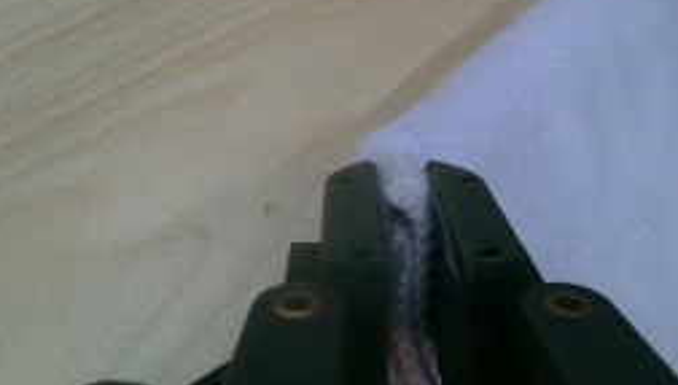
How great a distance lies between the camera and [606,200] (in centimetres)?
14.1

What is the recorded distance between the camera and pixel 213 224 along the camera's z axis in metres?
0.115

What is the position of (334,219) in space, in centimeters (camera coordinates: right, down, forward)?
(-0.1, 0.4, 8.7)

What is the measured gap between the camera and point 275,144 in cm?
12.8

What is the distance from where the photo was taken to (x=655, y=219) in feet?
0.476

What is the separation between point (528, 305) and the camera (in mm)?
70

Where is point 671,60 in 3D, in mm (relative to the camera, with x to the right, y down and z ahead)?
(105, -42, 181)

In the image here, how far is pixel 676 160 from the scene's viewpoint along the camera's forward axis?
16.2cm

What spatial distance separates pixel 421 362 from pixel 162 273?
0.050 metres

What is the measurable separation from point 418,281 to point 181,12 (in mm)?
86

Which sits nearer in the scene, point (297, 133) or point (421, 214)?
point (421, 214)

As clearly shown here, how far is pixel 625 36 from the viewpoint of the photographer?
6.99 inches

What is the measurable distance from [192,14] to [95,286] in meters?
0.067

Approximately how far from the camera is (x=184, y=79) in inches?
5.01

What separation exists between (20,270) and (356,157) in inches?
2.64

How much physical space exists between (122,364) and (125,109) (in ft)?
0.168

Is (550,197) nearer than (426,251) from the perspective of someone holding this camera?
No

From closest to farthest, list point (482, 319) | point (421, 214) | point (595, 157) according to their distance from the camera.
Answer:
point (482, 319) → point (421, 214) → point (595, 157)

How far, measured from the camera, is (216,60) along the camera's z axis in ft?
0.434

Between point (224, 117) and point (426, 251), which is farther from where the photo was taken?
point (224, 117)

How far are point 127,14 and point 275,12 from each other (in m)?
0.035

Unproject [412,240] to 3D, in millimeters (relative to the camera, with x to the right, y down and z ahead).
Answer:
(12, 8, 95)

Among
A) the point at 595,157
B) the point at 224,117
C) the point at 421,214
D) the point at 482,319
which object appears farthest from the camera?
the point at 595,157
